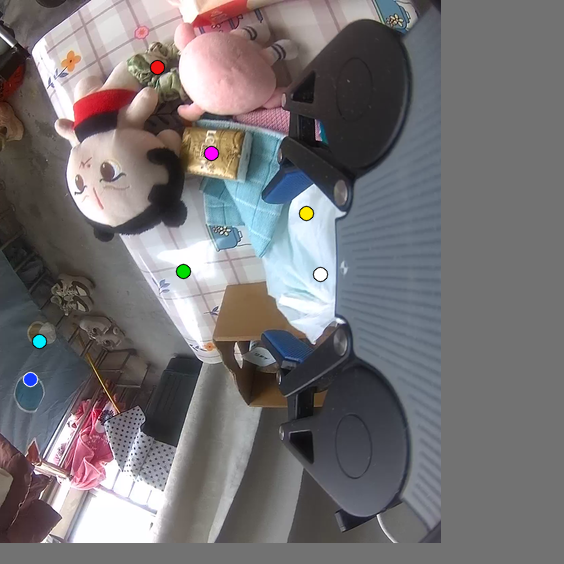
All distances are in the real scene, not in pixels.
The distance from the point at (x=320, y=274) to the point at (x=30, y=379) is one hundred forty-seven centimetres.
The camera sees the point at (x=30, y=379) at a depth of one hundred four centimetres.
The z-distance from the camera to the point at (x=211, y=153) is twenty-five centimetres.
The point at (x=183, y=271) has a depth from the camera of forty-six centimetres.
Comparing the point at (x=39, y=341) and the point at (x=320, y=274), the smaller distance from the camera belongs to the point at (x=320, y=274).
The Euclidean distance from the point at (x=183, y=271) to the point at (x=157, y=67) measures thirty-three centimetres.
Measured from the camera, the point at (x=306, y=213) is twenty-three centimetres away.
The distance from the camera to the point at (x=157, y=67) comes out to twenty-two centimetres.
